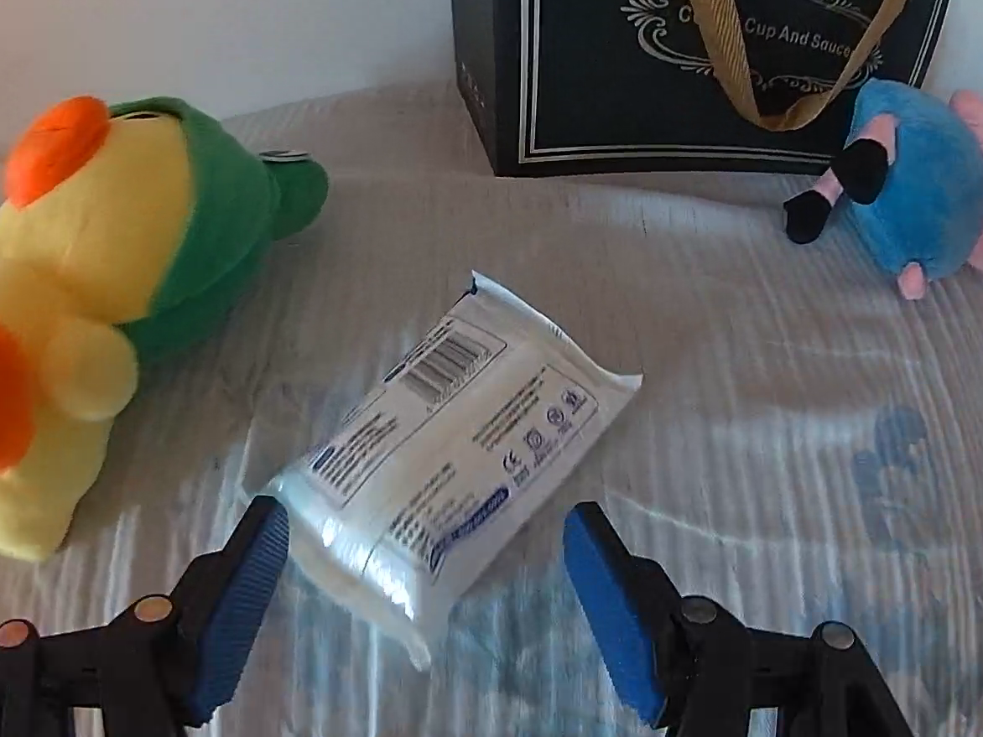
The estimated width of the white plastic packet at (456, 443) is 0.06 m.
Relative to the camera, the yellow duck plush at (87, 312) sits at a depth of 0.13 m.
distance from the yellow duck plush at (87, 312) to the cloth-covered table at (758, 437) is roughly 0.22 m
